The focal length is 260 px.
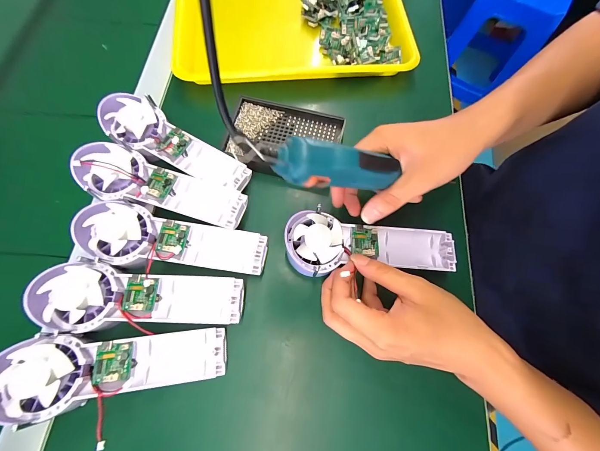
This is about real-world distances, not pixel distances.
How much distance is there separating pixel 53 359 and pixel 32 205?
95.2cm

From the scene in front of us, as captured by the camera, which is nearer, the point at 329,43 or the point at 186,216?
the point at 186,216

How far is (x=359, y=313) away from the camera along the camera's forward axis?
0.708 feet

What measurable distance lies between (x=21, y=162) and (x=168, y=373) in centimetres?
99.7

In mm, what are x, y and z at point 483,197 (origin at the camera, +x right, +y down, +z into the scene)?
(238, -37, 342)

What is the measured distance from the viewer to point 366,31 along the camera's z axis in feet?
1.269

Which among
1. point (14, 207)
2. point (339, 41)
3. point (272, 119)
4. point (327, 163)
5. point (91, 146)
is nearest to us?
point (327, 163)

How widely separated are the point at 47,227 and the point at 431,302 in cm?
118.0

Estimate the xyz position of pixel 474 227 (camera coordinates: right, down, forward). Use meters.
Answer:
(0.227, 0.003, 0.342)

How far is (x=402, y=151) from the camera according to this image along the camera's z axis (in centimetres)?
23.4

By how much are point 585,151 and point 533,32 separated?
1.001m

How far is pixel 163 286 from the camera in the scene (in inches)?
10.35

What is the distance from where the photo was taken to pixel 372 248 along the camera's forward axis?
27.0 centimetres

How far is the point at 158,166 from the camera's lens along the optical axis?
0.932 ft

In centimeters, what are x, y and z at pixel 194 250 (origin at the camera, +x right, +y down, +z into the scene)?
(-10.9, 2.6, 27.2)

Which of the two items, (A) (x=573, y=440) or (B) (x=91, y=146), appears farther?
(B) (x=91, y=146)

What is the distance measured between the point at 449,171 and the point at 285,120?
20.5cm

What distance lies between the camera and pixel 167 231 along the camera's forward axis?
0.885 ft

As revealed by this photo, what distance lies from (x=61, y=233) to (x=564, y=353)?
4.203 ft

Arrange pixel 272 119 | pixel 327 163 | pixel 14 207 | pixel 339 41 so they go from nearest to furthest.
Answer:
1. pixel 327 163
2. pixel 272 119
3. pixel 339 41
4. pixel 14 207

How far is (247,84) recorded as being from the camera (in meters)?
0.369

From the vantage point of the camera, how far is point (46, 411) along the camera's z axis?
0.688ft

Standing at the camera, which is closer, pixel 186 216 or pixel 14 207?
pixel 186 216
